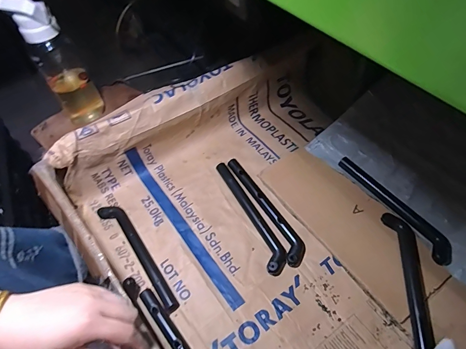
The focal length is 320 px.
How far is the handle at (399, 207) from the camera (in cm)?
59.9
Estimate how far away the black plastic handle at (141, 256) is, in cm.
58.8
